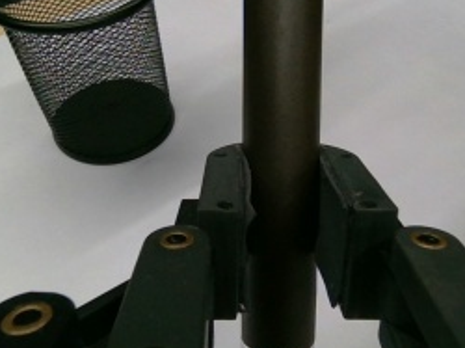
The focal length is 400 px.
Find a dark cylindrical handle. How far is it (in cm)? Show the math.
Pixel: (281, 144)
Opposite edges: (251, 171), (318, 172)
Apparent size = sqrt((318 - 251)^2 + (172 - 171)^2) = 67 px
Physical size: about 1.4 cm
Depth = focal length * physical size / apparent size = 400 * 1.4 / 67 = 8.4 cm
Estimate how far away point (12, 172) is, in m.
0.254
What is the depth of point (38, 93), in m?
0.225
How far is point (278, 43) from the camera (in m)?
0.080
